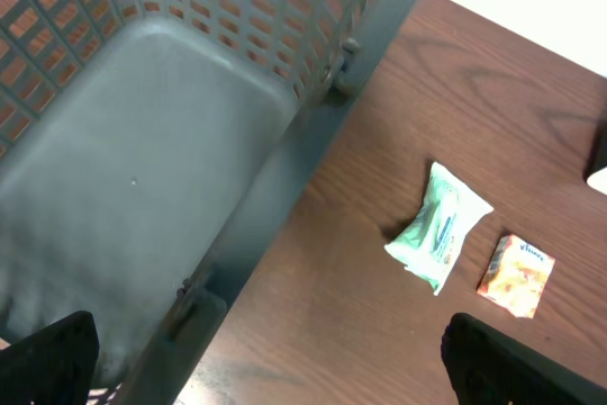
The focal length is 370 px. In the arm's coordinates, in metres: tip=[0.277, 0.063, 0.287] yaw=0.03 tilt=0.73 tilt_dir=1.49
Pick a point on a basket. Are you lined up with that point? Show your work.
Basket: pixel (81, 230)
Where the gripper would land, going straight down: (236, 311)
Gap right in the image ≈ -0.159 m
Gap up in the image ≈ 0.077 m
Image right, in the arm's axes = (cos(yaw), sin(yaw)) = (cos(0.03), sin(0.03)) = (1.000, 0.030)
Image up, in the arm's axes = (-sin(yaw), cos(yaw)) = (-0.030, 1.000)
Move = gap right × image right + gap up × image up = -0.159 × (1.000, 0.030) + 0.077 × (-0.030, 1.000) = (-0.161, 0.072) m
Goal = tip + move = (0.277, 0.063) + (-0.161, 0.072) = (0.116, 0.135) m
Distance to move = √((-0.161)² + 0.072²) = 0.176 m
Lined up (within 0.02 m)? 0.176 ≥ 0.02, so no
